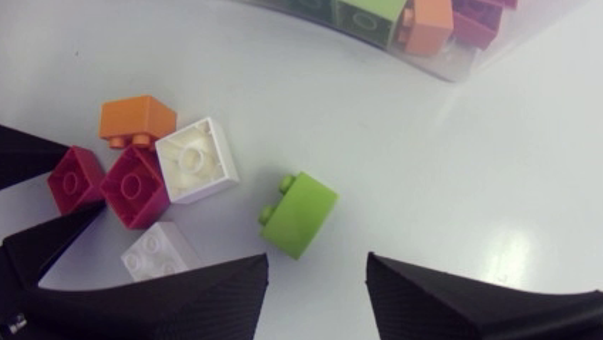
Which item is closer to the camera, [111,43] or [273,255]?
[273,255]

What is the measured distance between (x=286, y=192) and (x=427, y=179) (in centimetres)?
7.4

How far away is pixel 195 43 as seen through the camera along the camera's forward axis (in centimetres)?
17.9

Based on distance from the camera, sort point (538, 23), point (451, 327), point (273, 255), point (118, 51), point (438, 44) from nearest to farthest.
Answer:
point (451, 327)
point (538, 23)
point (438, 44)
point (273, 255)
point (118, 51)

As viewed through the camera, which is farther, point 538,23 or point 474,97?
point 474,97

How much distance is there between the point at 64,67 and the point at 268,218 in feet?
0.677

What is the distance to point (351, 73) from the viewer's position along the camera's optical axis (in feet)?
0.547

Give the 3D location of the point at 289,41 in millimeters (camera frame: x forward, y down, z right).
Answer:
(173, -72, -7)

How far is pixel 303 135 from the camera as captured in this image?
16.4 centimetres

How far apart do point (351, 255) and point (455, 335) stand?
0.323 feet

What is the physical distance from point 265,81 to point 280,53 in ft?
0.062

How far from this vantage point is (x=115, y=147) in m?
0.147

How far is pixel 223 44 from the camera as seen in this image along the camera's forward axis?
0.177m

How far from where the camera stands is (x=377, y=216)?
155 millimetres

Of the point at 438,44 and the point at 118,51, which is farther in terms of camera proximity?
the point at 118,51

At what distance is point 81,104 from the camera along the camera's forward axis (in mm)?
184

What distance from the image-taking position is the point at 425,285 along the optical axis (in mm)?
77

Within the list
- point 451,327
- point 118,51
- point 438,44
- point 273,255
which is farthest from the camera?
point 118,51

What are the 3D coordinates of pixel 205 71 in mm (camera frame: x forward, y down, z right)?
(176, -57, -56)

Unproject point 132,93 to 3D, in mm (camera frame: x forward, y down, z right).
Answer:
(179, -48, -106)

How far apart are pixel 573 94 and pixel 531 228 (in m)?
0.097

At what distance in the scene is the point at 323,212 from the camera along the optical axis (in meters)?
0.126

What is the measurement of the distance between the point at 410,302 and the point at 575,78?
19.5 cm
